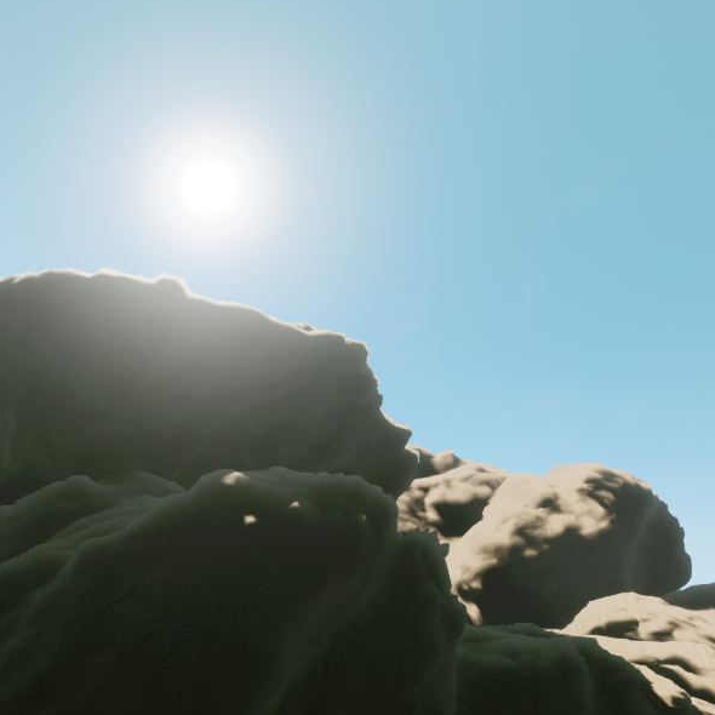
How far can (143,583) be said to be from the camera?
1059 cm

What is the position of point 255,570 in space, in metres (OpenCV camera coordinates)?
(-2.96, 6.17, 11.39)

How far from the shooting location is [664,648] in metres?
24.1

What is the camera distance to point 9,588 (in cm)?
1133

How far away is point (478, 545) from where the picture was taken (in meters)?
72.6

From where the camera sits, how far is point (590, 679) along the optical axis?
18431 millimetres

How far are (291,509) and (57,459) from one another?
21.7 meters

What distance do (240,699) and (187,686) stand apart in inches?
60.4

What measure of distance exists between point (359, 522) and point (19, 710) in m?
9.14

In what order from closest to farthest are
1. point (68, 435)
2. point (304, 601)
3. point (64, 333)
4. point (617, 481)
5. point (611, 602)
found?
point (304, 601), point (68, 435), point (64, 333), point (611, 602), point (617, 481)

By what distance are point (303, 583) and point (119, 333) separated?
1075 inches

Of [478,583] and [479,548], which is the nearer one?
[478,583]

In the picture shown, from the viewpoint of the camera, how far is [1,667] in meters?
8.79

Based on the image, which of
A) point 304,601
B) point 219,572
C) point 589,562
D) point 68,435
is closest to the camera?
point 219,572

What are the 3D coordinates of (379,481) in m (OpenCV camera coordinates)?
(2.86, 15.72, 49.09)

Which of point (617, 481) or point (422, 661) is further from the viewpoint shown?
point (617, 481)

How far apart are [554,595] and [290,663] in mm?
71148

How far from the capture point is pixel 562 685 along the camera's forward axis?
1645cm

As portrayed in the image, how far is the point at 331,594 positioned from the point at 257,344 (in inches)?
933

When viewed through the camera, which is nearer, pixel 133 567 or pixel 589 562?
pixel 133 567

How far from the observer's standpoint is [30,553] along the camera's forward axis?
12896mm

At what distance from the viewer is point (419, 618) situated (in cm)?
1375

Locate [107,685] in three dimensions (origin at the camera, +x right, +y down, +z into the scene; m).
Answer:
(-5.40, 7.09, 8.61)
